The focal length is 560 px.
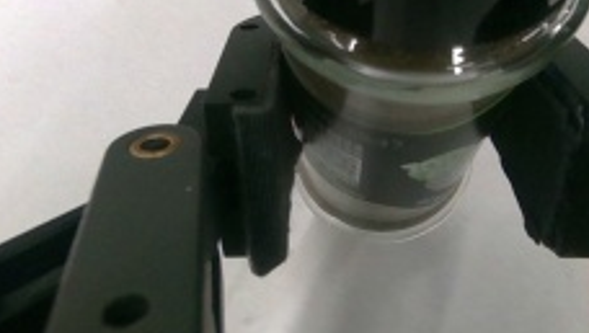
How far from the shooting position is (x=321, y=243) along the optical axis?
0.159 metres

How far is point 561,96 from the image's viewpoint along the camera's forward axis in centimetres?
7.0

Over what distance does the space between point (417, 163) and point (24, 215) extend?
13.0cm

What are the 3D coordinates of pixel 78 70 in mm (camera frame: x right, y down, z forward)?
(-68, -31, 184)

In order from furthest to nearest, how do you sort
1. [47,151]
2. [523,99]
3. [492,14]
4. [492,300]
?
[47,151] → [492,300] → [523,99] → [492,14]

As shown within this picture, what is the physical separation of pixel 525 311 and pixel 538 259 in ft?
0.048

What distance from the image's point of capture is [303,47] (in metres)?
0.059

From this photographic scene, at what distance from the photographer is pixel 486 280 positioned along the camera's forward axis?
0.497 ft

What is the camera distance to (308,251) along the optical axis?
0.158 metres

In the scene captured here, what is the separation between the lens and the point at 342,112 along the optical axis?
0.070 m

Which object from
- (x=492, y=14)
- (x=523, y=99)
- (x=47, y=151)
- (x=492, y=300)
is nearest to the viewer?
(x=492, y=14)

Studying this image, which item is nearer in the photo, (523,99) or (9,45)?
(523,99)

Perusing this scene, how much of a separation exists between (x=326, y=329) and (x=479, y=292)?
4.2cm

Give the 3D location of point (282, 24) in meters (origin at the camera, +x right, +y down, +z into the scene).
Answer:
(-0.001, -0.015, 0.059)

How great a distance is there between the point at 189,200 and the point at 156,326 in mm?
15

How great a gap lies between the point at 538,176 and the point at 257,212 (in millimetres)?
38

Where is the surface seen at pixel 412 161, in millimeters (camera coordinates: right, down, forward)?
(16, -1, 77)

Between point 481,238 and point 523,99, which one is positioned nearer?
point 523,99

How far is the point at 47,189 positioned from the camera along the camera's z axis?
0.560ft

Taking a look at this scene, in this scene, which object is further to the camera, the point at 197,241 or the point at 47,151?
the point at 47,151

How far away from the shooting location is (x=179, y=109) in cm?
17.7

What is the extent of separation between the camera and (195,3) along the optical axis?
0.191 metres

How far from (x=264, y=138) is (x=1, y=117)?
140 mm
